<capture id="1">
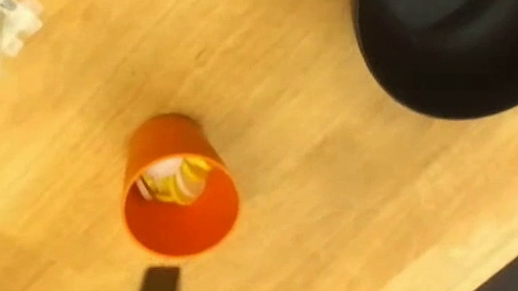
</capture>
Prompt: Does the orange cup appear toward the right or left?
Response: left

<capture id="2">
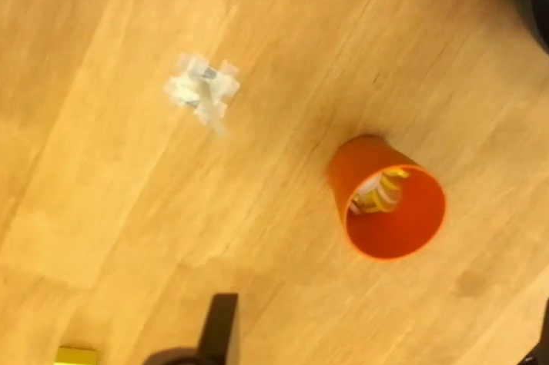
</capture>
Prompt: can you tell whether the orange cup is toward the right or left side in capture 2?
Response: right

